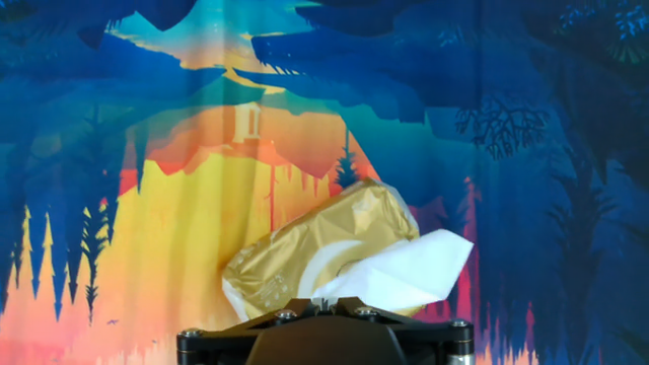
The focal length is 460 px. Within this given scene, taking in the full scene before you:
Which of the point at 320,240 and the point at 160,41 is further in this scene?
the point at 160,41

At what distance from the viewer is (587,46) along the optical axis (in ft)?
1.205

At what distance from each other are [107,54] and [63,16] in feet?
0.144

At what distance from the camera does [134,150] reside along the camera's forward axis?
346 millimetres

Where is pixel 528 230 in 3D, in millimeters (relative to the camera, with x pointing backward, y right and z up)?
(-364, 159, -33)

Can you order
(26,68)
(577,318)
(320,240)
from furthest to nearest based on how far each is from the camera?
(577,318) > (26,68) > (320,240)

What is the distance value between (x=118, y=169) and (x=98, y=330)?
0.397 feet

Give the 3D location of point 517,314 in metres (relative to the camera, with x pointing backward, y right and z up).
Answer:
(-0.363, 0.149, -0.099)

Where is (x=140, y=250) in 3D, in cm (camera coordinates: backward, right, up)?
(-34.6, -14.1, -4.7)

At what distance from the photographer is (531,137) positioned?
36.4 centimetres

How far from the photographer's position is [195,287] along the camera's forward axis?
1.133 ft

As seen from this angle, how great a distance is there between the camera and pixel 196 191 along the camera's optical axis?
1.133ft

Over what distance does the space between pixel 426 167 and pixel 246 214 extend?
0.471ft

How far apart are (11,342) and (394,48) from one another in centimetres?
36.6

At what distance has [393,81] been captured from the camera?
0.358m

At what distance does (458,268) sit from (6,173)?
0.328m

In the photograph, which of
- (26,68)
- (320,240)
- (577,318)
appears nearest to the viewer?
(320,240)

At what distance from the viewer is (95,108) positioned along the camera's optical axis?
344mm

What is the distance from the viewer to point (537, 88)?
36.5 cm

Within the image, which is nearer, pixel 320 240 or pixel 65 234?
pixel 320 240

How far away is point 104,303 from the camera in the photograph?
0.345m

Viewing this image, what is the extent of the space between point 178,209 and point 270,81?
0.392 ft
